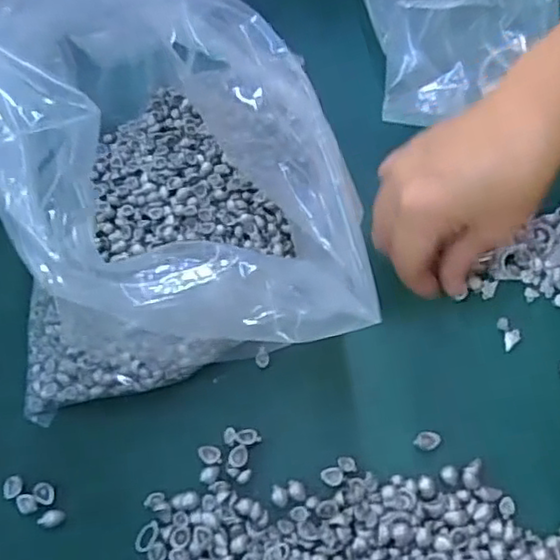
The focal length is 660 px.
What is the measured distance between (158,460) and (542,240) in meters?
0.27

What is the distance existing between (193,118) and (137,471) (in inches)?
8.80

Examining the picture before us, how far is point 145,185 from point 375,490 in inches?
9.11

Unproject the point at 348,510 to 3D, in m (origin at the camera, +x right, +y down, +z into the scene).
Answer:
(0.038, 0.128, 0.369)

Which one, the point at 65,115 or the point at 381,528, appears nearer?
the point at 65,115

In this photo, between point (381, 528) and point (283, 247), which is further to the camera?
point (283, 247)

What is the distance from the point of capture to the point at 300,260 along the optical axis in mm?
333

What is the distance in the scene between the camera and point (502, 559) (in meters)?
0.36

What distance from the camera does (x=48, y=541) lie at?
0.38m

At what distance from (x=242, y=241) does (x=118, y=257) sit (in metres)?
0.08

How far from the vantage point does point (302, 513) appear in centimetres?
37.4

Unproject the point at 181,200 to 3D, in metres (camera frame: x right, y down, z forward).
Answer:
(-0.062, -0.050, 0.411)

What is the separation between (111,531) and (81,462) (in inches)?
1.71

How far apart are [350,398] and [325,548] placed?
8.4 cm

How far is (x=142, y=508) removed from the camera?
37.9 centimetres

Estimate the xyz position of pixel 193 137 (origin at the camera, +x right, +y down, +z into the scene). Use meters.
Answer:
(-0.056, -0.092, 0.425)

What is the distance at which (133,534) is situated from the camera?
0.38 meters

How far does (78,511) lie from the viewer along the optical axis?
0.38 metres

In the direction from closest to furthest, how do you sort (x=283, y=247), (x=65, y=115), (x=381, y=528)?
1. (x=65, y=115)
2. (x=381, y=528)
3. (x=283, y=247)

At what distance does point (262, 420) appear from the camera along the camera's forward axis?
1.301ft

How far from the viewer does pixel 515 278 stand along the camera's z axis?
416 millimetres

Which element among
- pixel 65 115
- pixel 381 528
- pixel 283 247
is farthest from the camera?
pixel 283 247

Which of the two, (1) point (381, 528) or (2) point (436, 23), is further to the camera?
(2) point (436, 23)
